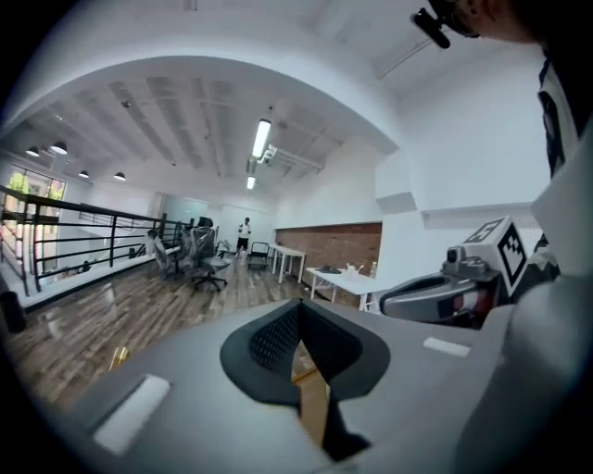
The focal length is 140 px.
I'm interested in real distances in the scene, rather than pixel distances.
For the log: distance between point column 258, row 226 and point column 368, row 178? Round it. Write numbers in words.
Four hundred forty-nine centimetres.
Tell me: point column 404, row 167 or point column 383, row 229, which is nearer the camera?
Point column 404, row 167.
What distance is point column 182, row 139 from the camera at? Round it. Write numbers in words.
Three hundred five centimetres.
